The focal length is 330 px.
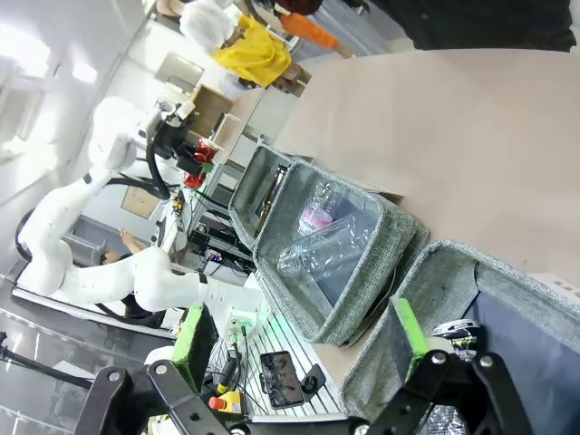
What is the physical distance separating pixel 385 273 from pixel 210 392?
0.890 metres

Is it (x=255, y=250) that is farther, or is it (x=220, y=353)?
(x=220, y=353)

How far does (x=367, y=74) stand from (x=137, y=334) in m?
3.636

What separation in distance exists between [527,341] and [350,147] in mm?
522

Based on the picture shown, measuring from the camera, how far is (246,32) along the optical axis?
218.4 cm

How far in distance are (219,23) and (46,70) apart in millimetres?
1753

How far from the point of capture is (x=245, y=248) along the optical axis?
8.889 feet

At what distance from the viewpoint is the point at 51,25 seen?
191.2 centimetres

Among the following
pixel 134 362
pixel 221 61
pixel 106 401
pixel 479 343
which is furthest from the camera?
pixel 134 362

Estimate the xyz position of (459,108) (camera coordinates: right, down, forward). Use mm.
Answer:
(264, -183, 449)

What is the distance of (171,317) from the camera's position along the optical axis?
322.3 cm

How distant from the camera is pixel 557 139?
29.2cm

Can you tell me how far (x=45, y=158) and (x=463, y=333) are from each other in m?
4.089

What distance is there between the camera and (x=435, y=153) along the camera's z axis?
18.35 inches

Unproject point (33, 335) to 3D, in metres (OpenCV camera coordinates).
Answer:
(-2.555, 1.102, 2.440)

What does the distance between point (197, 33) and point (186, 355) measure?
2455mm

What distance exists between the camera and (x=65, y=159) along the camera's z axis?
3593mm

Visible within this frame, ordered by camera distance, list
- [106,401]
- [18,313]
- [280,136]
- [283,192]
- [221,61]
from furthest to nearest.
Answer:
[18,313]
[221,61]
[280,136]
[283,192]
[106,401]

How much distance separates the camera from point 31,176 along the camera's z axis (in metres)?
2.751

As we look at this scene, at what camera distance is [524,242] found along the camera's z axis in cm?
30.2

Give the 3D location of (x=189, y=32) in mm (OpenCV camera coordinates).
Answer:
(-718, -1374, 1997)

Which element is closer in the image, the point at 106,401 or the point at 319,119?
the point at 106,401

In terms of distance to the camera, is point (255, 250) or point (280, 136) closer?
point (255, 250)
